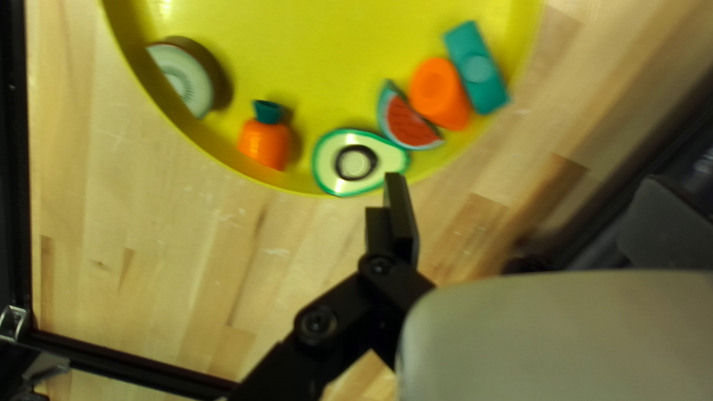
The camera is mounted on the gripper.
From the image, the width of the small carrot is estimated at three centimetres.
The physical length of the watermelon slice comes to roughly five centimetres.
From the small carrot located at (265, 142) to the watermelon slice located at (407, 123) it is nine centimetres.
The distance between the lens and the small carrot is twenty-six centimetres.
